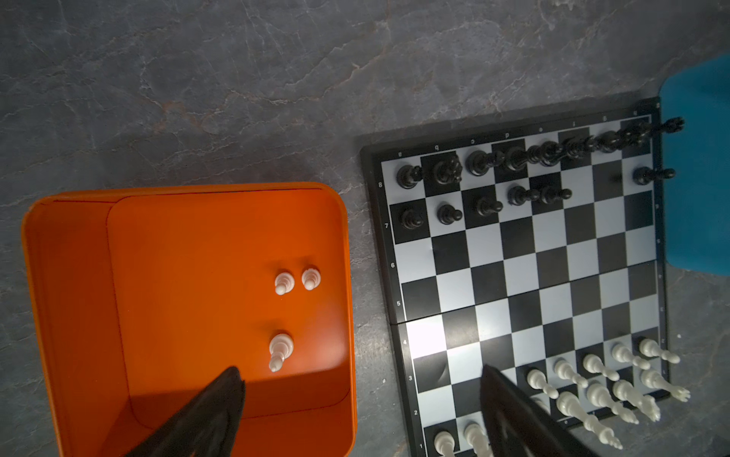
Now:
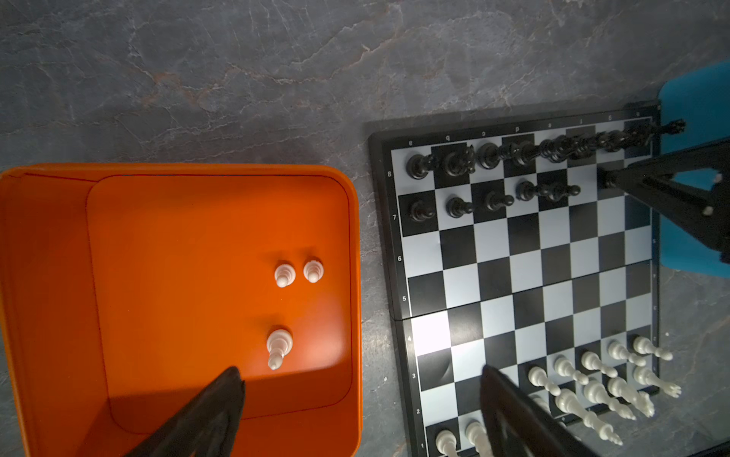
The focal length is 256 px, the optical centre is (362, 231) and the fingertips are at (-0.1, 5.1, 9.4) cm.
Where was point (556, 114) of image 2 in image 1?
[548, 118]
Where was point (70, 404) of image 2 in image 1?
[96, 402]
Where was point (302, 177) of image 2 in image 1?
[295, 191]
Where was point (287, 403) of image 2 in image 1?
[289, 403]
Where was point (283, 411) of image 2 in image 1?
[286, 410]
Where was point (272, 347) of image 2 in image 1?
[274, 351]
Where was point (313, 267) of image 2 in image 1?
[310, 274]
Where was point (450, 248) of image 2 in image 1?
[443, 254]
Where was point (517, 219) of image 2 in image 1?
[510, 223]
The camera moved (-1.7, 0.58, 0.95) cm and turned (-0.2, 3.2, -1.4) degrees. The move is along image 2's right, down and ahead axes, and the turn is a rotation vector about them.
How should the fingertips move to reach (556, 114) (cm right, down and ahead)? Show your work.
Match in image 1: (548, 118)
Lens distortion: small
Corrected for the turn = (548, 118) rotated by (0.2, -3.2, 1.4) degrees = (530, 125)
Shift in x = 530 - 556 = -26 px
Pixels from centre = 530 - 362 = 168 px
Depth = (focal length * move right - pixels from centre * move ahead) / shift = (256 * (-1.7) - 168 * 0.95) / (-26) = (-435.2 - 159.6) / (-26) = -594.8 / (-26) = 22.9 cm
Right of the camera: about 17.5 cm
Down from the camera: about -9.8 cm
From the fingertips = (right, down, depth) - fingertips = (17.5, -9.8, 22.9) - (-0.1, 5.1, 9.4) = (17.6, -14.9, 13.5) cm
Between the fingers? no
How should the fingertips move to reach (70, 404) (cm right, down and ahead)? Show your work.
Match in image 1: (96, 402)
Lens distortion: small
Corrected for the turn = (96, 402) rotated by (0.2, -3.2, 1.4) degrees = (61, 404)
Shift in x = 61 - 70 = -9 px, too small to triangulate
Estimated depth: about 15.9 cm
Right of the camera: about -18.2 cm
Down from the camera: about 10.0 cm
From the fingertips = (right, down, depth) - fingertips = (-18.2, 10.0, 15.9) - (-0.1, 5.1, 9.4) = (-18.1, 4.9, 6.5) cm
Between the fingers? no
